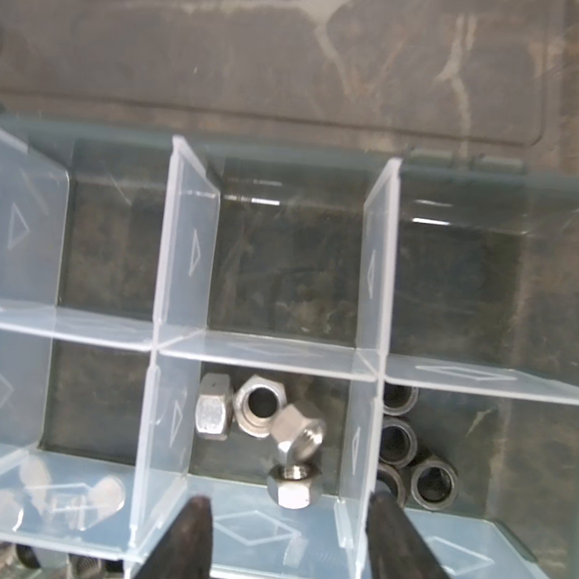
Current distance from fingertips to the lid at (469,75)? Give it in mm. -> 186
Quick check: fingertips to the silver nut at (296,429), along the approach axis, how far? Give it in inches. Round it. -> 2
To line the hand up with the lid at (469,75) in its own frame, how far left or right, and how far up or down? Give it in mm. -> 81 right; 105 up
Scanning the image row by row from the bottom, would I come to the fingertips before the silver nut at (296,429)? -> Yes
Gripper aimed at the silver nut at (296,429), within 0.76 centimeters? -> No
